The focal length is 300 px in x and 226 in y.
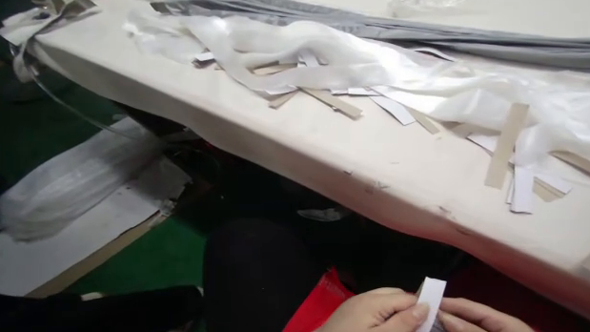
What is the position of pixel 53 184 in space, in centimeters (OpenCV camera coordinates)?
(-90.2, 9.9, 130.0)

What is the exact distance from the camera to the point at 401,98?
0.428 m

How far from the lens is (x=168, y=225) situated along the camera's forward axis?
1.219m

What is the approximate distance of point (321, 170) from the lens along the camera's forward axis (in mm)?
418

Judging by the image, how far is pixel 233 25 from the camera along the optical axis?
0.579 metres

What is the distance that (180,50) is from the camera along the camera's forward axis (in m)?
0.623

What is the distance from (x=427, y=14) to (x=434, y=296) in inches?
24.68

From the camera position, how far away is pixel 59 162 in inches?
51.84

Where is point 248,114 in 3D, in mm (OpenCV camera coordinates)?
(-68, -104, 485)

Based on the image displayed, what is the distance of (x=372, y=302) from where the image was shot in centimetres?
24.7

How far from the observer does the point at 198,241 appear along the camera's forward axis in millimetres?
1142

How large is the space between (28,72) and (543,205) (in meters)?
1.095

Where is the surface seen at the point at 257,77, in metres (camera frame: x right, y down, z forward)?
(-0.054, -0.180, 0.494)

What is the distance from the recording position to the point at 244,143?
528 millimetres

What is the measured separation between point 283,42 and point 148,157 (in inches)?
44.34
